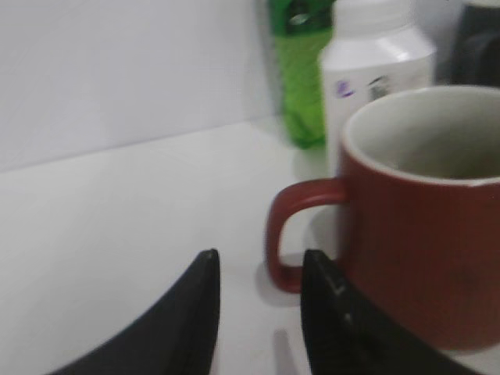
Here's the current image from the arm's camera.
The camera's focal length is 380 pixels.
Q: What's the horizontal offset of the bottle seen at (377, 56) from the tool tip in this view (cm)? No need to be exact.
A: The lateral shift required before the jaws line up with the bottle seen at (377, 56) is 6 centimeters right.
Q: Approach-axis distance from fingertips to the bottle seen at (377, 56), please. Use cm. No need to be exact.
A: Counting only the direction the gripper points, the bottle seen at (377, 56) is ahead of the jaw tips by 10 centimeters.
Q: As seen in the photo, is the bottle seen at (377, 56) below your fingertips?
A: No.
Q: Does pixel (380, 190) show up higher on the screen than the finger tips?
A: Yes.
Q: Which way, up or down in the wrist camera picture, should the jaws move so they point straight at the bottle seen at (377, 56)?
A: In this camera frame, the fingers aim at the bottle seen at (377, 56) once they move up.
